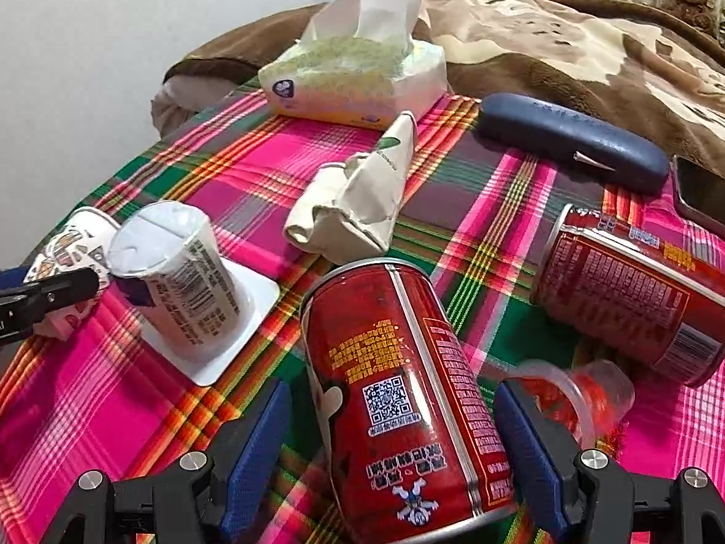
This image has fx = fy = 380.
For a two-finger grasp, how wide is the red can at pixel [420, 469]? 4.6cm.
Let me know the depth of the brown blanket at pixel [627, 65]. 57.8cm.
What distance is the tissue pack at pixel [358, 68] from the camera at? 24.3cm.
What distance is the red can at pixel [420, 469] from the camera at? 8.3cm.
